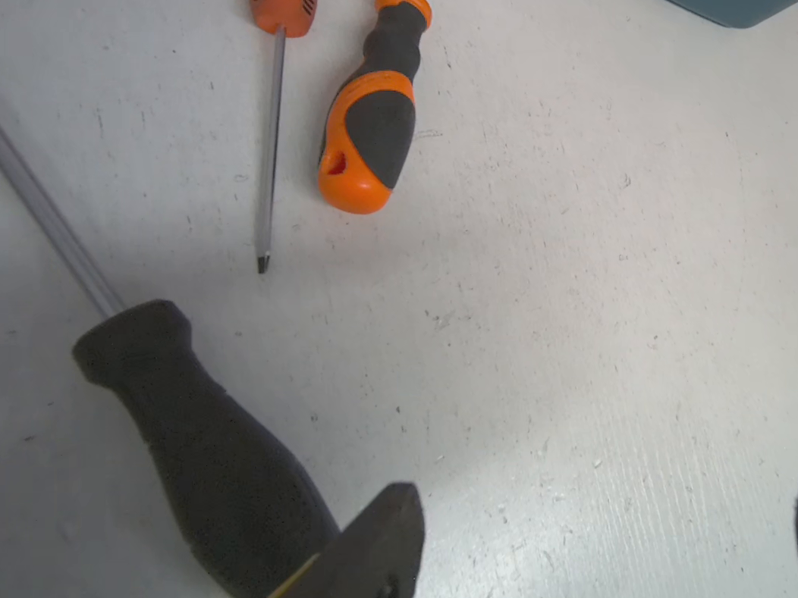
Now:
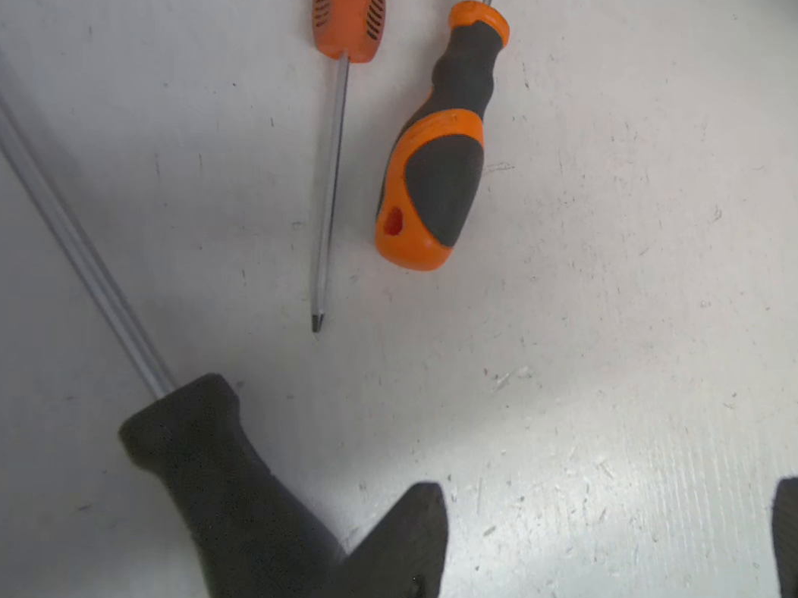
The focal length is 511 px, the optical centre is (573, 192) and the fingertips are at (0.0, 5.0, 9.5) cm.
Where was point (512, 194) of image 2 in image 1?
[442, 158]
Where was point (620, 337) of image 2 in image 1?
[548, 285]
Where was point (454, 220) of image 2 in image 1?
[393, 164]
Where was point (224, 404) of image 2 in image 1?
[177, 327]
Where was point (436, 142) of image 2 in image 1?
[372, 96]
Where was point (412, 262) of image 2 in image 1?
[354, 205]
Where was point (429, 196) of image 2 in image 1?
[369, 141]
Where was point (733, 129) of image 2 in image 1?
[634, 111]
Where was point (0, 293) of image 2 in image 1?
out of view
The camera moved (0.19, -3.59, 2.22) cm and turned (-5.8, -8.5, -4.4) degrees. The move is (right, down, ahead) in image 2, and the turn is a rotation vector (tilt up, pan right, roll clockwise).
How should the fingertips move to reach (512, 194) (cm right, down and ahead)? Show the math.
In image 1: (442, 158)
Lens distortion: small
Without the rotation = (442, 158) rotated by (5.8, 8.5, 4.4) degrees = (524, 100)
Parallax in y = 100 - 194 = -94 px
Pixels from centre = 100 - 192 = -92 px
Depth = (focal length * move down - pixels from centre * move ahead) / parallax = (511 * (-3.59) - (-92) * 2.22) / (-94) = (-1834.49 - (-204.24)) / (-94) = -1630.25 / (-94) = 17.3 cm
Right of the camera = (x - centre x) * depth / focal length = (512 - 573) * 17.3 / 511 = -2.1 cm
Down from the camera = (y - centre y) * depth / focal length = (194 - 192) * 17.3 / 511 = 0.1 cm
Offset = (right, down, depth) - fingertips = (-2.1, 0.1, 17.3) - (0.0, 5.0, 9.5) = (-2.1, -4.9, 7.8) cm
Between the fingers? no
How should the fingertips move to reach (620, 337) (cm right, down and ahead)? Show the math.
In image 1: (548, 285)
Lens distortion: small
Without the rotation = (548, 285) rotated by (5.8, 8.5, 4.4) degrees = (619, 233)
Parallax in y = 233 - 337 = -104 px
Pixels from centre = 233 - 192 = 41 px
Depth = (focal length * move down - pixels from centre * move ahead) / parallax = (511 * (-3.59) - 41 * 2.22) / (-104) = (-1834.49 - 91.02) / (-104) = -1925.51 / (-104) = 18.5 cm
Right of the camera: about 1.7 cm
Down from the camera: about 4.9 cm
Offset = (right, down, depth) - fingertips = (1.7, 4.9, 18.5) - (0.0, 5.0, 9.5) = (1.7, -0.1, 9.0) cm
Between the fingers? no
